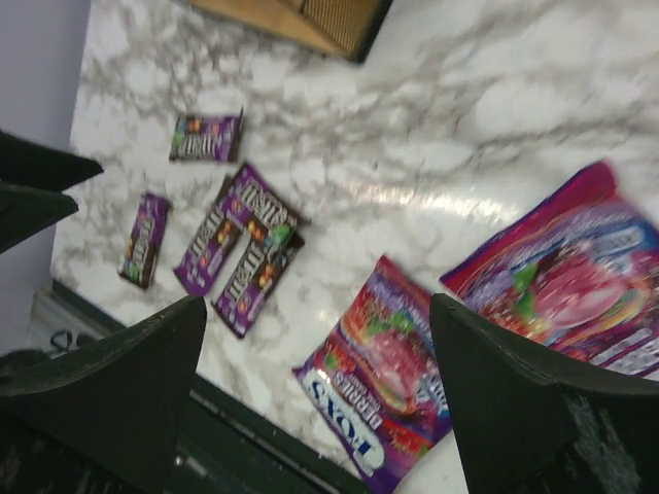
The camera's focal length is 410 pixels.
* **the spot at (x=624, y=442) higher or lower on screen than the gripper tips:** lower
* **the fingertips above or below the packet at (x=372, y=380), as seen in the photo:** above
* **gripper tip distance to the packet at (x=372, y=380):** 19.9 centimeters
